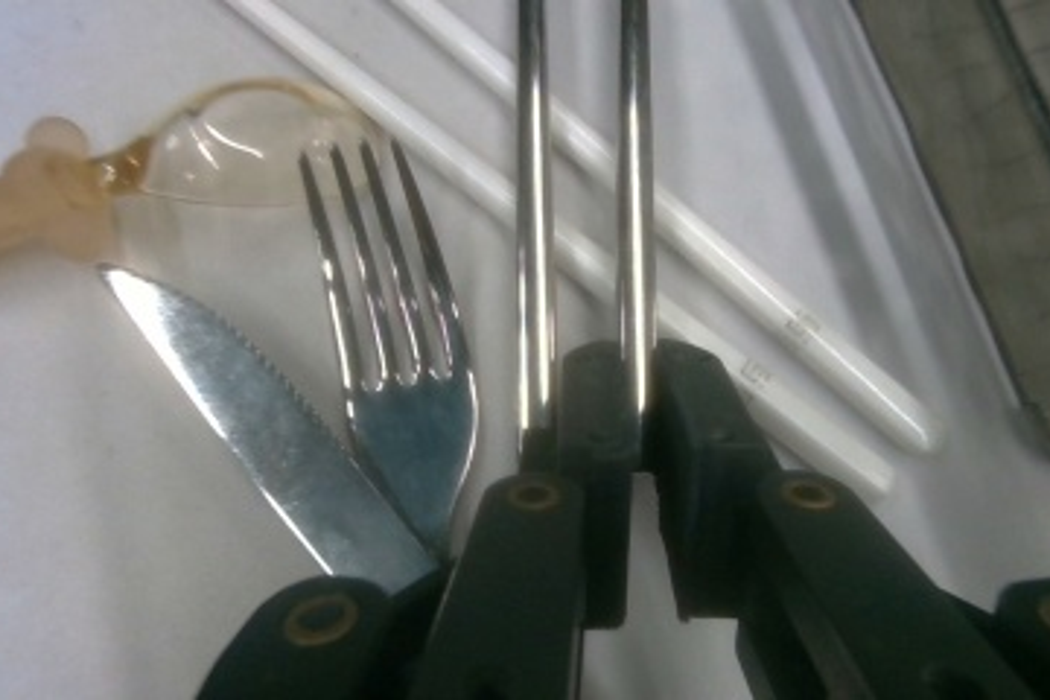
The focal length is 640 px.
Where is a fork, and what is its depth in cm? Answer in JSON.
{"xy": [409, 398], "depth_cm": 11.5}
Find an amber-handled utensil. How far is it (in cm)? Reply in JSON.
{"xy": [217, 153], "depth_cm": 12.5}
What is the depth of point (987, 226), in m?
0.112
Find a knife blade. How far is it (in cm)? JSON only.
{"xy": [333, 506], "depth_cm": 10.7}
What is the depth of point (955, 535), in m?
0.115
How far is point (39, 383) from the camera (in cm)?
11.7
